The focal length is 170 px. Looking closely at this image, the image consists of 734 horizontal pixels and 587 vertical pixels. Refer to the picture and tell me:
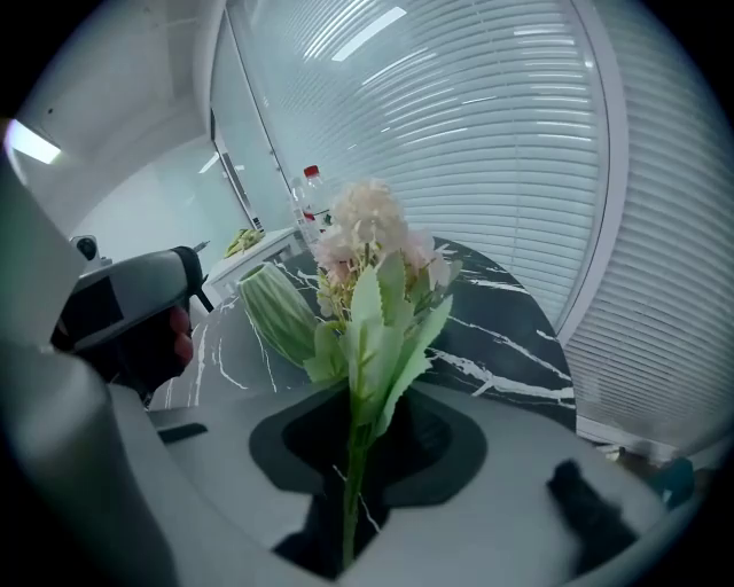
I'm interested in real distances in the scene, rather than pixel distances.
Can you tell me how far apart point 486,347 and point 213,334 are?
55.2 centimetres

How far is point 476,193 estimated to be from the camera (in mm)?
304

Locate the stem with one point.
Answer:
(352, 460)

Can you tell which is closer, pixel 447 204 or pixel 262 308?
pixel 262 308

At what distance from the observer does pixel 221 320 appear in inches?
15.29

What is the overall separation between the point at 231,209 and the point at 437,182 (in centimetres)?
285.8

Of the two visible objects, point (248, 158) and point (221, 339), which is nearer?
point (221, 339)

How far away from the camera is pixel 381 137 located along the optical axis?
1.163 ft

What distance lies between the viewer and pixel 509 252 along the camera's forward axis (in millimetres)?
326

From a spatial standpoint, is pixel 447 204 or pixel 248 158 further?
pixel 248 158

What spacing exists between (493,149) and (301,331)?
16.91 inches

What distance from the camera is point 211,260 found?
1.94m

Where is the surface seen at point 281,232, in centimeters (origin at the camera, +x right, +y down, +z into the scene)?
(-61.0, -41.7, 109.4)

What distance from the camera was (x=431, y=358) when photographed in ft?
0.58

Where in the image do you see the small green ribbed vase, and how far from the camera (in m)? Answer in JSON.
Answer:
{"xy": [276, 311], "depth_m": 0.138}

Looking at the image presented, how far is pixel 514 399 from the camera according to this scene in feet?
0.38

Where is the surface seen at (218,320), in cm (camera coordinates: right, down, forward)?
(-42.9, 8.1, 39.8)

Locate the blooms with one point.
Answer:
[369, 231]

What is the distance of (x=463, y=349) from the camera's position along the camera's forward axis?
17.2 centimetres

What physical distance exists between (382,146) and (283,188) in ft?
2.32
